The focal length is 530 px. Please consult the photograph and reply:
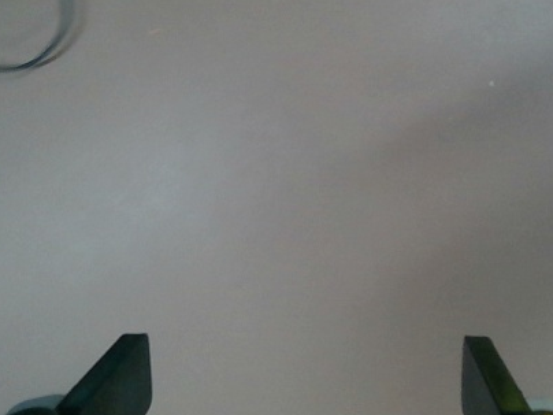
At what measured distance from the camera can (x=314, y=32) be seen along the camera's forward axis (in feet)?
1.765

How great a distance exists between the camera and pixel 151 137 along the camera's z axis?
56.8cm

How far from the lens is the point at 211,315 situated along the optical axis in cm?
59.0

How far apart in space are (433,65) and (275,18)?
171 mm

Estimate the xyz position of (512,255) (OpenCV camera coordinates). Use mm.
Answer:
(256, 53, 556)

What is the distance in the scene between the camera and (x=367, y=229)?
1.849ft

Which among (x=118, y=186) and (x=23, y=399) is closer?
(x=118, y=186)

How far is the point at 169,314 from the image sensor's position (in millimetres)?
594

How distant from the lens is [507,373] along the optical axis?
126 mm

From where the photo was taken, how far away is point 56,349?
1.999 ft

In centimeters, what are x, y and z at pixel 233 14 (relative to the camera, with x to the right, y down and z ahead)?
(-4.4, -19.9, 54.2)

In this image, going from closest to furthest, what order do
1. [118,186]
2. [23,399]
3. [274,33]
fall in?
[274,33] → [118,186] → [23,399]

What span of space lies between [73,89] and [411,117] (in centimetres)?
35.2

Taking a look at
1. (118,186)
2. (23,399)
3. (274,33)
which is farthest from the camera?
(23,399)

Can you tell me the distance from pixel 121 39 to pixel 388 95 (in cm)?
28.2

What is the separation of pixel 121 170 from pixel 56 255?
11.4cm

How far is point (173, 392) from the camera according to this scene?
23.87 inches

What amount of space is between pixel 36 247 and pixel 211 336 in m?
0.207

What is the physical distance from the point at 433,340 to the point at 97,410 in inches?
19.86

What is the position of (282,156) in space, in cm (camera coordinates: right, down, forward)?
(0.7, -5.4, 56.0)

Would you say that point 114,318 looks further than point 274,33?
Yes

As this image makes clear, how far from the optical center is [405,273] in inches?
22.33

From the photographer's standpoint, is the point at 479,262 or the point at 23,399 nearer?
the point at 479,262
